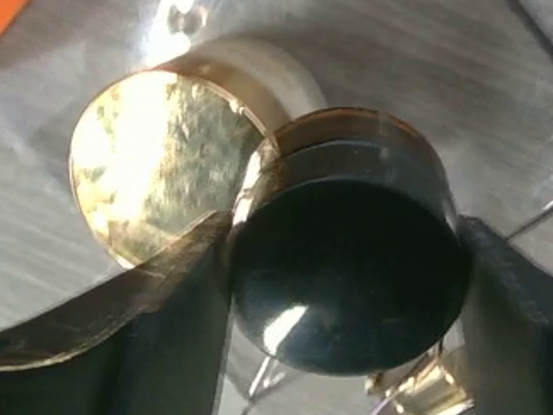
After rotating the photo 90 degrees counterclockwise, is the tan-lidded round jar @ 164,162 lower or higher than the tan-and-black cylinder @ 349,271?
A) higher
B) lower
B)
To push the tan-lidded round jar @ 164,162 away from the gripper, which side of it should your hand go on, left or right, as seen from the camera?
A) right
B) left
A)
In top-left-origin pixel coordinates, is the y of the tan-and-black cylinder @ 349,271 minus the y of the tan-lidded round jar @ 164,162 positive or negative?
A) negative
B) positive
B)
